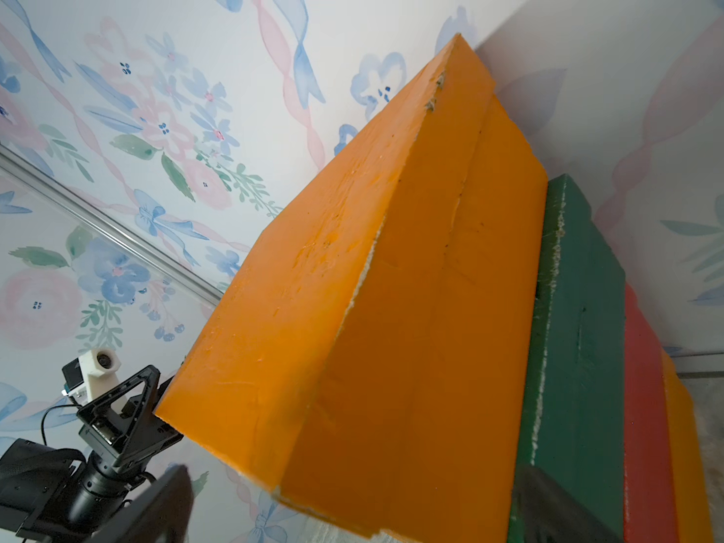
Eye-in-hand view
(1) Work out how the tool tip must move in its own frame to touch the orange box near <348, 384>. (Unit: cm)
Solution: 0.5 centimetres left, 1.3 centimetres up, 2.4 centimetres forward
